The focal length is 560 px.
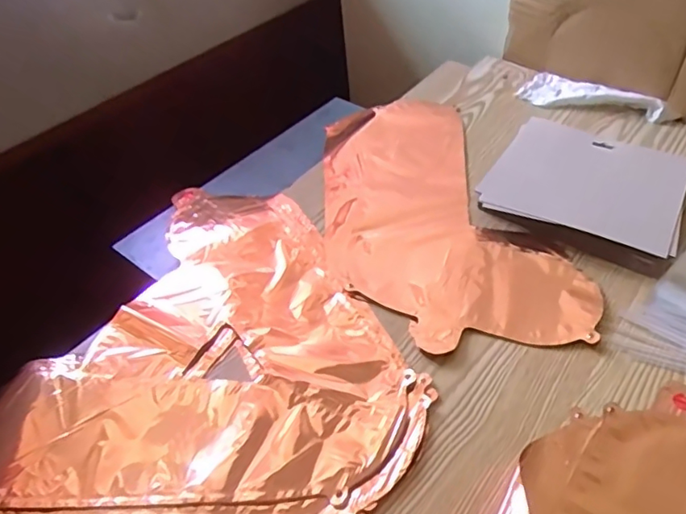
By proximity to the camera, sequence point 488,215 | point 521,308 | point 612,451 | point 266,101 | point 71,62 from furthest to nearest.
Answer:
point 266,101, point 71,62, point 488,215, point 521,308, point 612,451

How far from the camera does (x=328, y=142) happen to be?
77.5 centimetres

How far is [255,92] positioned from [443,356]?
0.873 metres

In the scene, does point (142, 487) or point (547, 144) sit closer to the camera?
point (142, 487)

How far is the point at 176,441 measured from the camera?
458mm

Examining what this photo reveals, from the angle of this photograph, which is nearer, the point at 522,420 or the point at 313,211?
the point at 522,420

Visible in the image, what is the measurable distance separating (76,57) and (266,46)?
37.9 cm

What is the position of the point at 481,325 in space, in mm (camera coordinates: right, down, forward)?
(131, 64, 519)

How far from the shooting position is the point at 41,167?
0.859 meters

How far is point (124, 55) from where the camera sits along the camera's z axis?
1053 mm

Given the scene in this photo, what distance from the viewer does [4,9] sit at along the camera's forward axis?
2.224 feet

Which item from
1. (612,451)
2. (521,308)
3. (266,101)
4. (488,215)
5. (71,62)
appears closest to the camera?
(612,451)

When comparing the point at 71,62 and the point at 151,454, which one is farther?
the point at 71,62

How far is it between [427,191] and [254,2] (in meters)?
0.826

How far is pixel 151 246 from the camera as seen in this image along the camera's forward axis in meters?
0.652

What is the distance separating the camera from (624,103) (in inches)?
28.87

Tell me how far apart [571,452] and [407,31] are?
941mm

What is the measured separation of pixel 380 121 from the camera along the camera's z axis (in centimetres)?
77.5

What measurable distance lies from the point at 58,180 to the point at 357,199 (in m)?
0.525

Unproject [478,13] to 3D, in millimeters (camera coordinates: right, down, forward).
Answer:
(276, -496, 1117)

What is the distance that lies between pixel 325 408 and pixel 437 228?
9.82 inches

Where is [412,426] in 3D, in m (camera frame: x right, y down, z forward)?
(0.057, 0.139, 0.452)

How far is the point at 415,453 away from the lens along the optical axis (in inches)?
17.24
